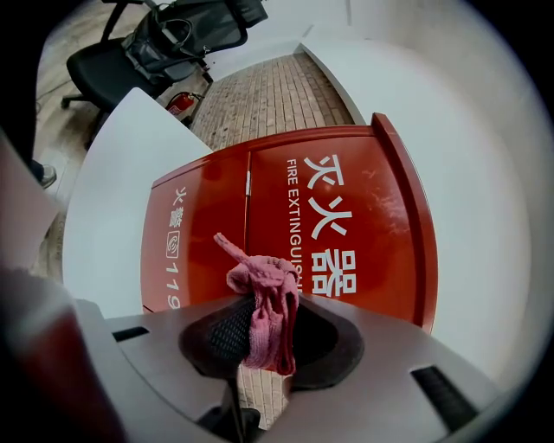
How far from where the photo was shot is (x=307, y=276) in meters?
0.125

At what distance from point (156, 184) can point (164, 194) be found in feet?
0.225

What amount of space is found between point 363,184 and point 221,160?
0.212 meters

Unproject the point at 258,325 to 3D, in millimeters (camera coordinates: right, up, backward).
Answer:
(-11, -71, -81)

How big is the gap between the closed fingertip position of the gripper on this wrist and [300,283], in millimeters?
40

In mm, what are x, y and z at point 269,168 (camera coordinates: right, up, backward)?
(-6, 79, -167)

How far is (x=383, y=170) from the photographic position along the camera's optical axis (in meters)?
0.122

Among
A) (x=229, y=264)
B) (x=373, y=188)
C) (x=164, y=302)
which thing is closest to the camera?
(x=373, y=188)

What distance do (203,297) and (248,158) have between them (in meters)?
0.210

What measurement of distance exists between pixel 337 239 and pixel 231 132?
1.049 metres

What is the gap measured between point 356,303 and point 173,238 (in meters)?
0.274

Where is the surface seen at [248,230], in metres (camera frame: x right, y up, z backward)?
(-0.031, -0.004, -0.157)

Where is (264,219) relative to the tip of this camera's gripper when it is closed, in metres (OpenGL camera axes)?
(-0.004, 0.062, -0.047)

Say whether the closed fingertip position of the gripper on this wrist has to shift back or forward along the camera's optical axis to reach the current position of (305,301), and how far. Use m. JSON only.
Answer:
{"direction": "back", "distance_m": 0.024}

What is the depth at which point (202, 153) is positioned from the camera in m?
0.465

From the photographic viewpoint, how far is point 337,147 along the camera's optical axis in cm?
14.5

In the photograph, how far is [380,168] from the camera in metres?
0.123

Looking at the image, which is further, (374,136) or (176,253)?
(176,253)

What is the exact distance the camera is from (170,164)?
0.328 meters

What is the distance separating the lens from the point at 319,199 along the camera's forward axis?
0.138 metres

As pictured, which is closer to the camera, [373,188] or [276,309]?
[276,309]

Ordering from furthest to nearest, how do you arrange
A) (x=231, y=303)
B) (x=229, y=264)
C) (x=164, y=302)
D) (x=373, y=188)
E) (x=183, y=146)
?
(x=183, y=146)
(x=164, y=302)
(x=229, y=264)
(x=373, y=188)
(x=231, y=303)

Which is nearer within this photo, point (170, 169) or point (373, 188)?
point (373, 188)

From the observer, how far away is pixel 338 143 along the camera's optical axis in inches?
5.76

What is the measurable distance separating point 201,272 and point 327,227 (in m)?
0.173

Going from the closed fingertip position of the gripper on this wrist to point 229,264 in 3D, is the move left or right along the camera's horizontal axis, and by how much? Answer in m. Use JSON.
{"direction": "left", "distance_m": 0.047}

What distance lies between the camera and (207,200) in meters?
0.187
